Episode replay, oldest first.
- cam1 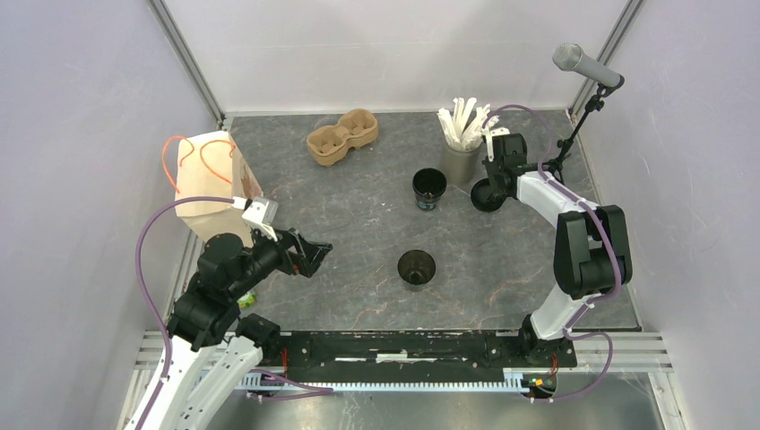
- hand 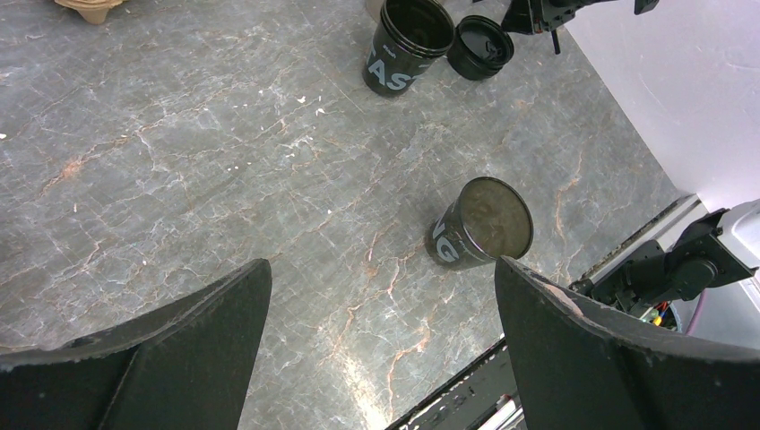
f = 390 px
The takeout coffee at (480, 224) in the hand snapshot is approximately 10.3 centimetres in width.
